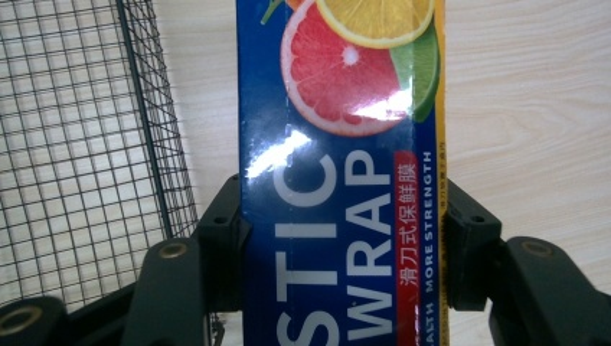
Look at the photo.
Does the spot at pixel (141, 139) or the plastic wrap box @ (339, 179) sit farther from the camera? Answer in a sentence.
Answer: Given the spot at pixel (141, 139) and the plastic wrap box @ (339, 179), the farther one from the lens is the spot at pixel (141, 139).
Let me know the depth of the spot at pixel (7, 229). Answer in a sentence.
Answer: The camera is separated from the spot at pixel (7, 229) by 22.3 cm.
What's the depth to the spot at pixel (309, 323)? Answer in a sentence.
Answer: The spot at pixel (309, 323) has a depth from the camera of 6.5 cm.
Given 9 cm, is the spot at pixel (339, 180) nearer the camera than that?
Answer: yes
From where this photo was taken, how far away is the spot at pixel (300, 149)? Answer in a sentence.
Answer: The camera is separated from the spot at pixel (300, 149) by 6.5 cm.
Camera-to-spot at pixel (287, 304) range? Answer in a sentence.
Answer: Relative to the camera, the spot at pixel (287, 304) sits at a depth of 6.5 cm.
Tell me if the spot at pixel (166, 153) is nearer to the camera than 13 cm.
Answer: no
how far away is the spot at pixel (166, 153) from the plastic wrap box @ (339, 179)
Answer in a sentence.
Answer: The direct distance between the plastic wrap box @ (339, 179) and the spot at pixel (166, 153) works out to 20.7 cm.
